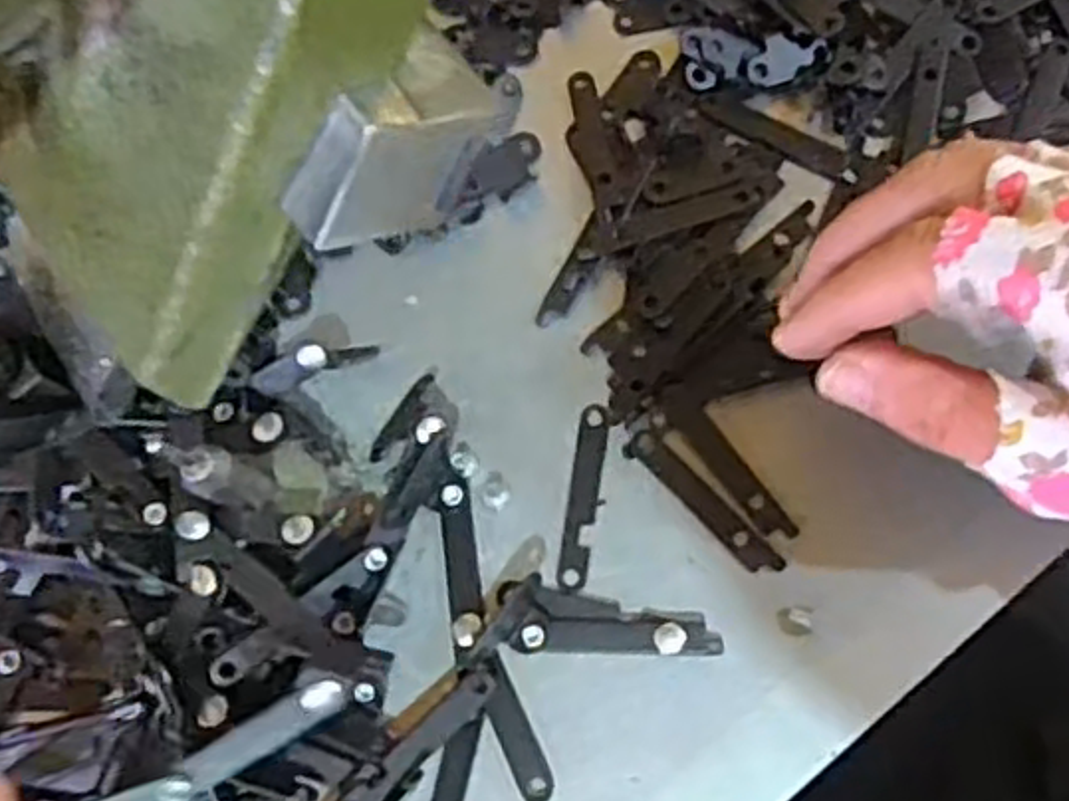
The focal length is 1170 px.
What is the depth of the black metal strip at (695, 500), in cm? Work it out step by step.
Opposite edges: (632, 435), (777, 571)
Real size ≈ 5.5 cm
Size in pixels = √((777 − 632)² + (571 − 435)²) = 199 px
Depth = focal length × real size ÷ size in pixels = 1170 × 5.5 ÷ 199 = 32.3 cm
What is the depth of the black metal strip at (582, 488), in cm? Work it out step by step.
Opposite edges: (598, 404), (570, 593)
Real size ≈ 5.3 cm
Size in pixels = √((598 − 570)² + (593 − 404)²) = 191 px
Depth = focal length × real size ÷ size in pixels = 1170 × 5.3 ÷ 191 = 32.5 cm
